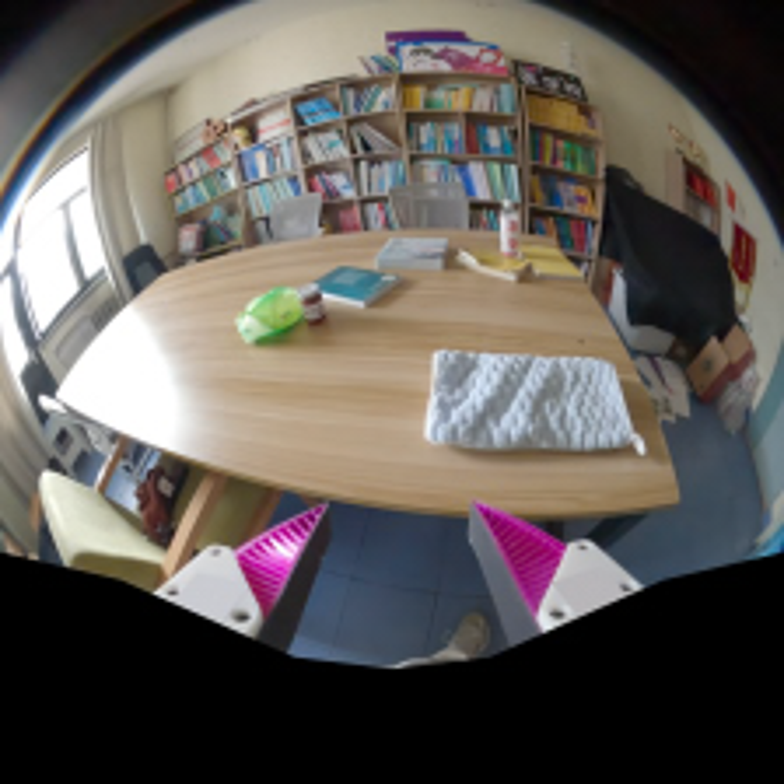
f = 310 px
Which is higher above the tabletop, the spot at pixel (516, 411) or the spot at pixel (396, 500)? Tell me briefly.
It's the spot at pixel (516, 411).

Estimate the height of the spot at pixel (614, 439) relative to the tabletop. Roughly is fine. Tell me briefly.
Its height is 30 mm.

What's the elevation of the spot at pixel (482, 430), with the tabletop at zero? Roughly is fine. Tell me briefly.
Its height is 30 mm.

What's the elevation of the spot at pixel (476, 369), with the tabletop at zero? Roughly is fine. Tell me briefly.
Its height is 40 mm.

